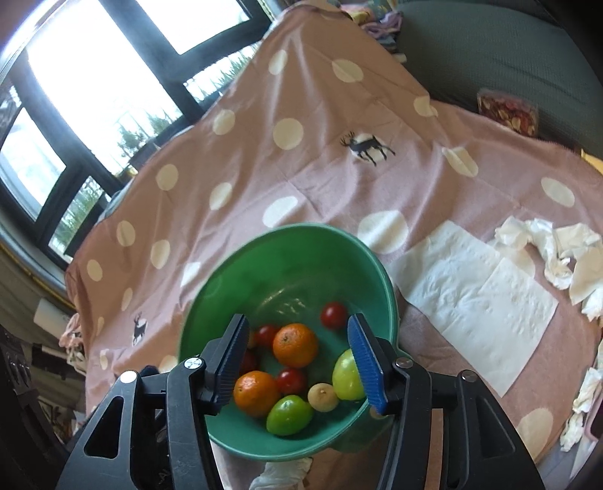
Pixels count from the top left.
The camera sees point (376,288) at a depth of 0.18 meters.
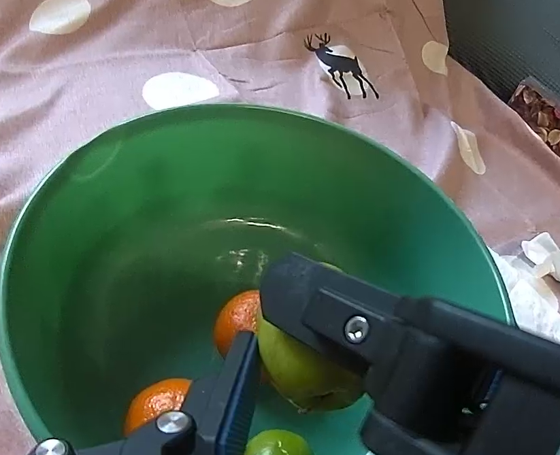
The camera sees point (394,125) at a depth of 0.42 meters.
